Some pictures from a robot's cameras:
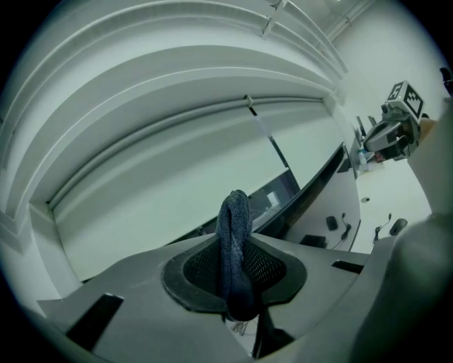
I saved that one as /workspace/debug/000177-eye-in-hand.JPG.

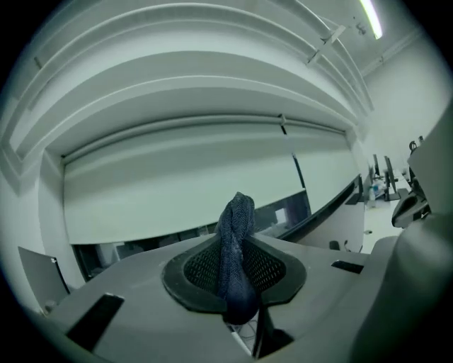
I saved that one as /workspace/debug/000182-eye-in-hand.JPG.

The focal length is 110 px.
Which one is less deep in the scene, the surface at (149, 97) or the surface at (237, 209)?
The surface at (237, 209)

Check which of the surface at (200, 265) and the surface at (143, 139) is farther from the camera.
The surface at (143, 139)

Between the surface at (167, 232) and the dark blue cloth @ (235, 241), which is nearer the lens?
The dark blue cloth @ (235, 241)

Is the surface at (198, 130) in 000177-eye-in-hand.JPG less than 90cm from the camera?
Yep

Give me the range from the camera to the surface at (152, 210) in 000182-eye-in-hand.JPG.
45.2cm

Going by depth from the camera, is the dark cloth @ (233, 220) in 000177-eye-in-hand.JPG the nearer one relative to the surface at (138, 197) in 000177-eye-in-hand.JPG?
Yep

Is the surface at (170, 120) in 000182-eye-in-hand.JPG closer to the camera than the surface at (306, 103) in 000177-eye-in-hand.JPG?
Yep

